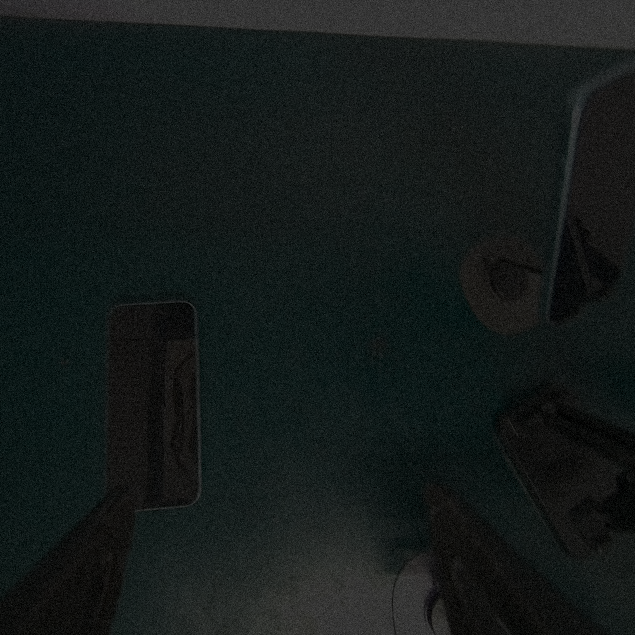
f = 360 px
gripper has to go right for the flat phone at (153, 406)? no
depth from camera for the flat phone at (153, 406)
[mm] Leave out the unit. 284
